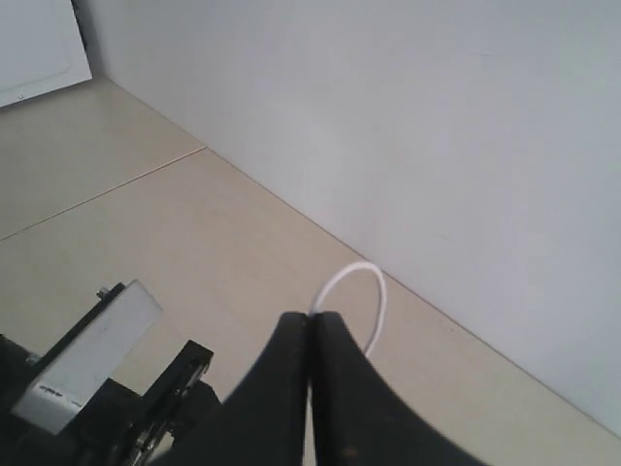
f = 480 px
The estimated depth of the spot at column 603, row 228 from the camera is 0.448 m.
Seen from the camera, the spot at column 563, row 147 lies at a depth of 0.439 m.
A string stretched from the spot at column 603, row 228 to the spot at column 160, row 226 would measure 0.617 m.
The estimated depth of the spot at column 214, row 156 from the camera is 0.931 m.
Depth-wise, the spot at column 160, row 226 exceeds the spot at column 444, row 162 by 0.242 m.
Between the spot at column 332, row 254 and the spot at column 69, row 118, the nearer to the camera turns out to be the spot at column 332, row 254.
